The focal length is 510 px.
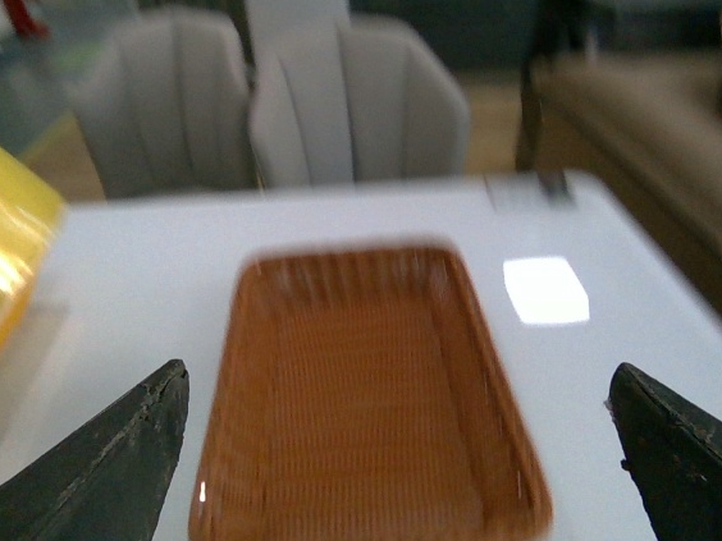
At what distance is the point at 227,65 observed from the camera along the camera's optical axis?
124.1 centimetres

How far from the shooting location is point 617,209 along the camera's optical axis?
2.734 ft

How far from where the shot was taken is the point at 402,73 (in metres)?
1.036

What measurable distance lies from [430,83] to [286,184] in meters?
0.358

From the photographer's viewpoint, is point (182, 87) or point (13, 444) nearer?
point (13, 444)

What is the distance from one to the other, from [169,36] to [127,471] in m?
1.436

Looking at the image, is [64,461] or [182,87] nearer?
[64,461]

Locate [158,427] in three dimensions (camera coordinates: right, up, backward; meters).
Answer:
(-0.034, -0.026, -0.085)

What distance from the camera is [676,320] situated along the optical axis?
61.9 cm

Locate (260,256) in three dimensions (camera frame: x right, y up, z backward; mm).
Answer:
(-111, 16, -564)

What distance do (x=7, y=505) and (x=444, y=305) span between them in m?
0.510

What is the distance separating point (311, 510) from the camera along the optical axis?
0.406m

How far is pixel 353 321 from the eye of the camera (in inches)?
23.05

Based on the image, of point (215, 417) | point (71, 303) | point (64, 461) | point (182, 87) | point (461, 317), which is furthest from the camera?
point (182, 87)

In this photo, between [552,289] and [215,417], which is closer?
[215,417]

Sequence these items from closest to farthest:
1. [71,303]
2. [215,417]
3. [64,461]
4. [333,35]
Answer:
[64,461] → [215,417] → [71,303] → [333,35]

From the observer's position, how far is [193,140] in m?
1.367

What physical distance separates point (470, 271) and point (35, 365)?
534mm

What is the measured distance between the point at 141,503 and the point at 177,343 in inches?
20.64

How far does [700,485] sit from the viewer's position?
0.076 m

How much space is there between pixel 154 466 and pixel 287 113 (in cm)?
103.8

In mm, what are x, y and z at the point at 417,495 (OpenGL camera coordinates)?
(46, -183, -415)

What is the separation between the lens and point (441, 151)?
41.05 inches
